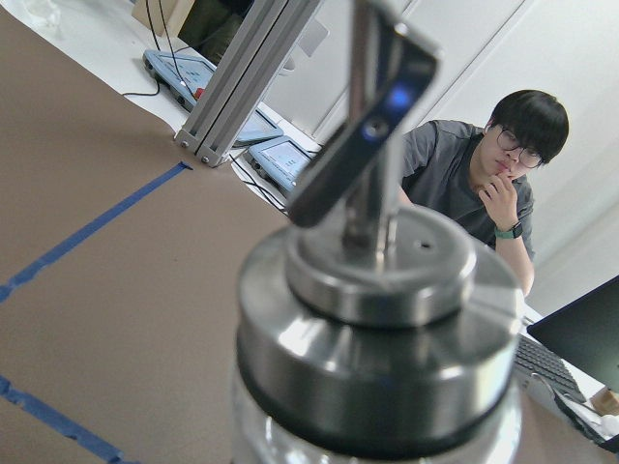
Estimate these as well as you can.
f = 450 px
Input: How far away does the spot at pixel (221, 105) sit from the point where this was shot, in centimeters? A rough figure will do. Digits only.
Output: 55
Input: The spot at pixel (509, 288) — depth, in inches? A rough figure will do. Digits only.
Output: 6
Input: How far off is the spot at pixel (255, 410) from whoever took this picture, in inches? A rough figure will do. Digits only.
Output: 6
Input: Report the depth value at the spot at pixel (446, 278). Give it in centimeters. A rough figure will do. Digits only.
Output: 13
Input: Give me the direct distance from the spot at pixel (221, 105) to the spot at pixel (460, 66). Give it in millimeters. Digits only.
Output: 2000
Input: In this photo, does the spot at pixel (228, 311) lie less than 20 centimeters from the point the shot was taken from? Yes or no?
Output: no
